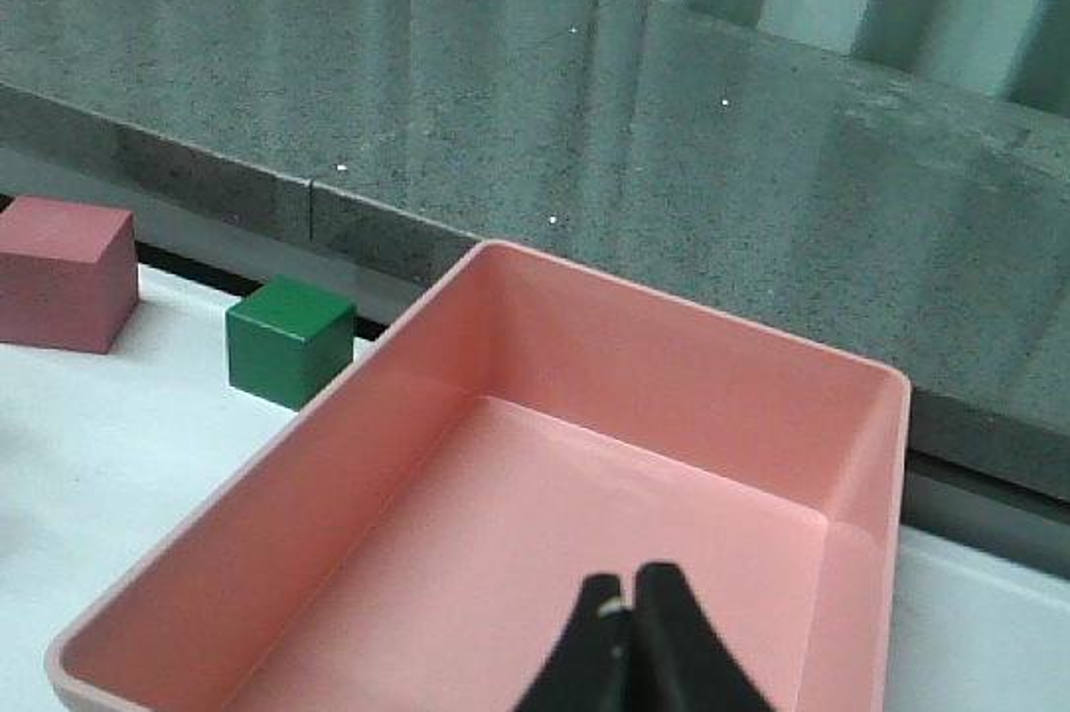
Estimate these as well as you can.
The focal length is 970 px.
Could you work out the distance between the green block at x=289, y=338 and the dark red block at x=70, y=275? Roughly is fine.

118 mm.

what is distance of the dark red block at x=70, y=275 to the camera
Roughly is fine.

513 mm.

